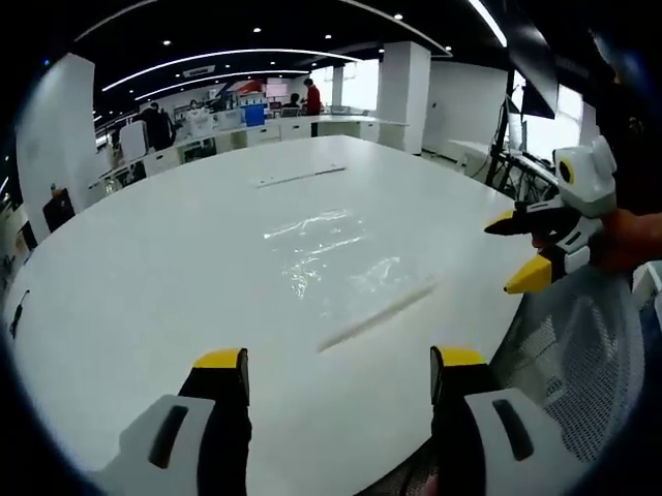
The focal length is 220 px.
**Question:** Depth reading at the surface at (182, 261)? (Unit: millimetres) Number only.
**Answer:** 292

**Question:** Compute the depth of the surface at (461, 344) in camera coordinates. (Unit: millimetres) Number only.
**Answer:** 202

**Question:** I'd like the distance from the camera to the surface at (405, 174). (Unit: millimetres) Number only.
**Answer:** 660

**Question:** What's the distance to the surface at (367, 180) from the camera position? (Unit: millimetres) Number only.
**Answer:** 578

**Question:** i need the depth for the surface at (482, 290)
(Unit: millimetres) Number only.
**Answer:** 267

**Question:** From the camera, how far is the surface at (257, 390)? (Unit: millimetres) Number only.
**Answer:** 162

